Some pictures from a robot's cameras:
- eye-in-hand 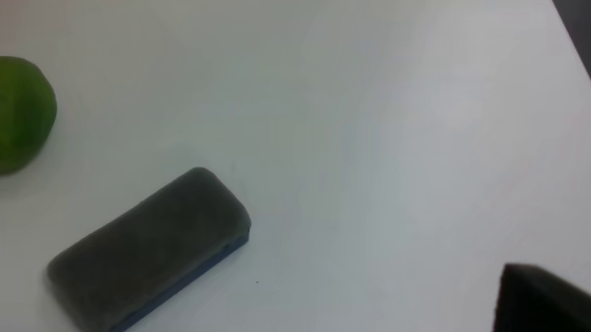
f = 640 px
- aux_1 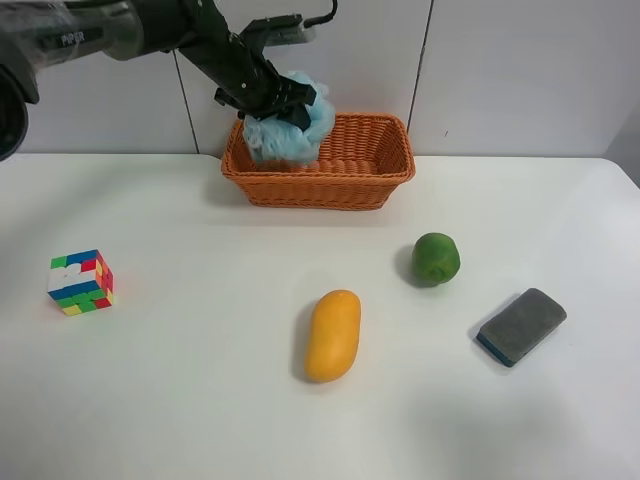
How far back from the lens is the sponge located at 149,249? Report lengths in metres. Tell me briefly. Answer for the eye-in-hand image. Estimated at 0.306 m.
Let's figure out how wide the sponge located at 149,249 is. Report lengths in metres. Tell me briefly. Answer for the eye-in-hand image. roughly 0.047 m
